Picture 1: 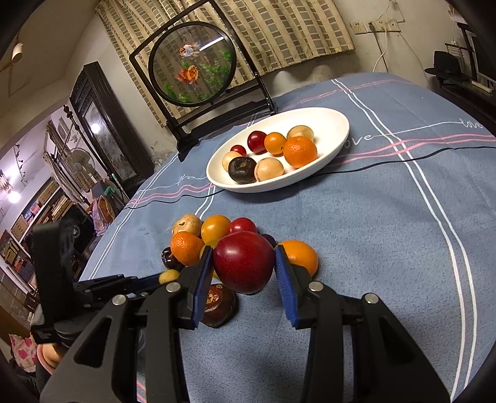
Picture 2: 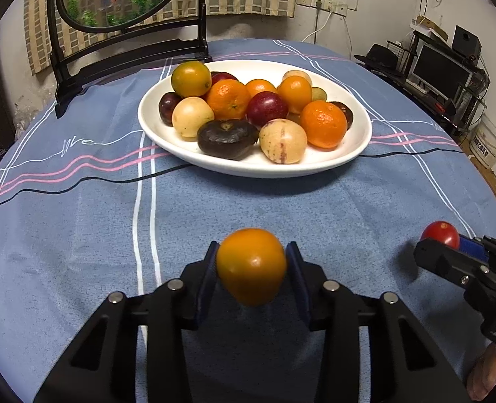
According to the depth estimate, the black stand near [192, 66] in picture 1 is 18.3in from the camera.
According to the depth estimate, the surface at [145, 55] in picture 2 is 12.3in from the camera.
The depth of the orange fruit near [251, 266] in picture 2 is 3.6in.
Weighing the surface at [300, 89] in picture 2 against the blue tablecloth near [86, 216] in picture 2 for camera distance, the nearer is the blue tablecloth near [86, 216] in picture 2.
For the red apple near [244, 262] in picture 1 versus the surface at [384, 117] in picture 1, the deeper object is the surface at [384, 117] in picture 1.
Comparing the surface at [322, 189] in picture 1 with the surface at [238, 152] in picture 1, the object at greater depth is the surface at [238, 152] in picture 1.
